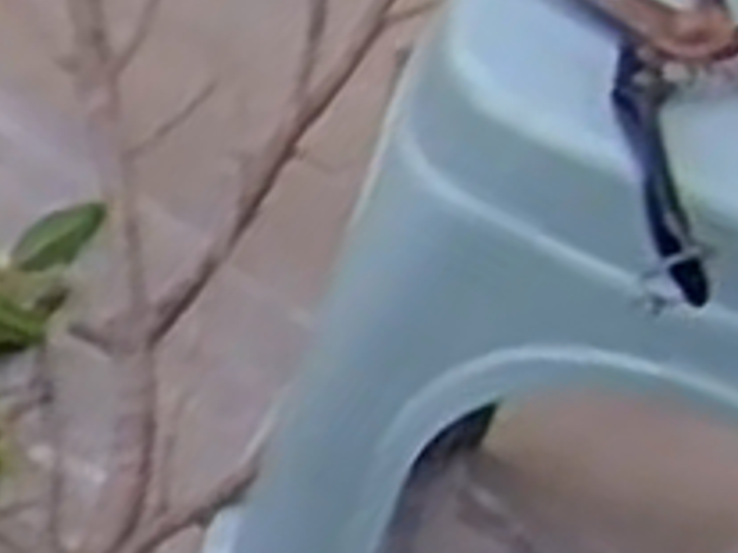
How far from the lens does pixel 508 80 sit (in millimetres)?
892

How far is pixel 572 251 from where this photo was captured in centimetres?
87.5

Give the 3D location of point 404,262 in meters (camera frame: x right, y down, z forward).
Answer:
(0.014, -0.005, 0.933)

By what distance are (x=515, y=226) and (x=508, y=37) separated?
0.241 ft

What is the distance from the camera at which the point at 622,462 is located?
144.0cm

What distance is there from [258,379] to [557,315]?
65.5cm

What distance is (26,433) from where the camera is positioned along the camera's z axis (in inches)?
54.01

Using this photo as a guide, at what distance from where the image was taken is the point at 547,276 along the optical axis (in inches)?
34.60

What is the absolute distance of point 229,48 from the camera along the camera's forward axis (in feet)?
4.675

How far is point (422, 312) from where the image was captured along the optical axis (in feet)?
3.038

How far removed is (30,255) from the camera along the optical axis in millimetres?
1498

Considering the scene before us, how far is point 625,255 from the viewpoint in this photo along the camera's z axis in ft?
2.852

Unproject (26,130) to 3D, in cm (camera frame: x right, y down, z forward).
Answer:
(-22.8, -9.8, 158.8)

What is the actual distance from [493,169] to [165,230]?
669 mm

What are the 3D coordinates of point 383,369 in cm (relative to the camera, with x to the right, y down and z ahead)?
(0.6, 3.7, 95.6)

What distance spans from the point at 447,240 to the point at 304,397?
0.146 meters

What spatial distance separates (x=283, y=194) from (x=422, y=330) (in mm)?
360
